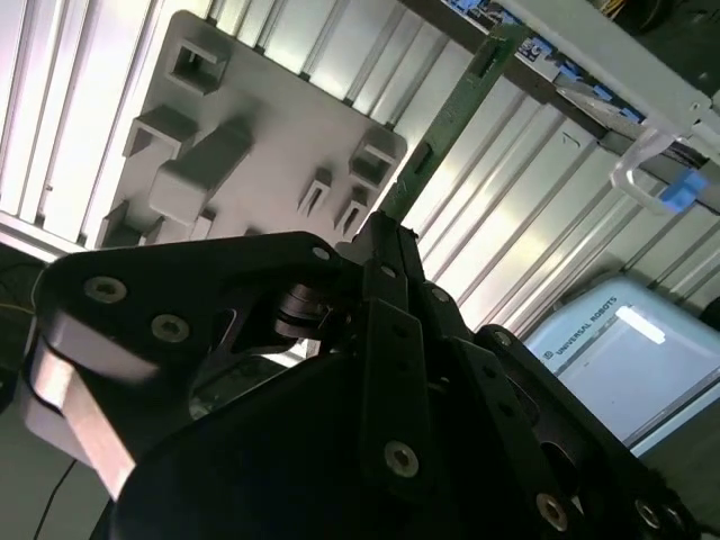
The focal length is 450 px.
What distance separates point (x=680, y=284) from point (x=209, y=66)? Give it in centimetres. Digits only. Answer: 48.6
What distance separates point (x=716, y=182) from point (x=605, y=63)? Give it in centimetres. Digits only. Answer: 9.7
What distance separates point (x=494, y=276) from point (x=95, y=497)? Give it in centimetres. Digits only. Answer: 157.5
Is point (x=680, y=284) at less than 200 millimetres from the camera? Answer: no
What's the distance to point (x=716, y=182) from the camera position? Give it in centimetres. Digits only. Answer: 22.8
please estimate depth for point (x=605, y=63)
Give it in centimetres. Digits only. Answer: 19.2
